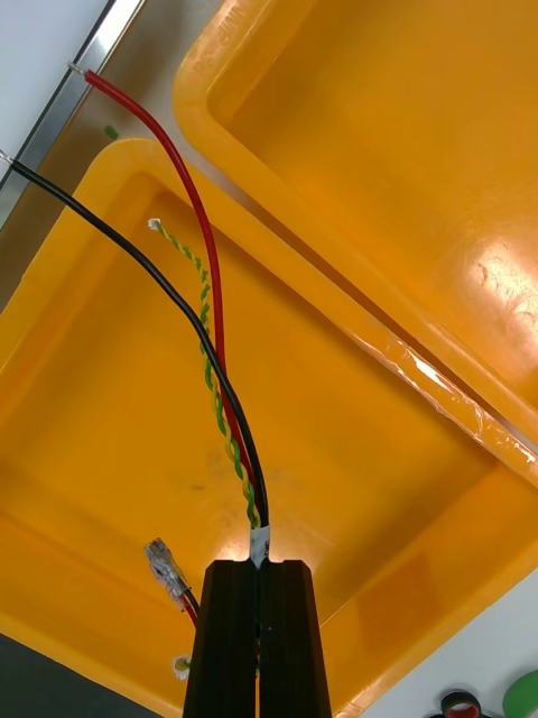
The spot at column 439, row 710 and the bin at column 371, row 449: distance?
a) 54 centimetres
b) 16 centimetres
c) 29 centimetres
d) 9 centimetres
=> c)
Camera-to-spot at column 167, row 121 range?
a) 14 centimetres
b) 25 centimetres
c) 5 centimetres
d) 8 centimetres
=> b)
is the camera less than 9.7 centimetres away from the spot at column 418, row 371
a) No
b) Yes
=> a)
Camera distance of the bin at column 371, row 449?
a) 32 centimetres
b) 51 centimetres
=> a)
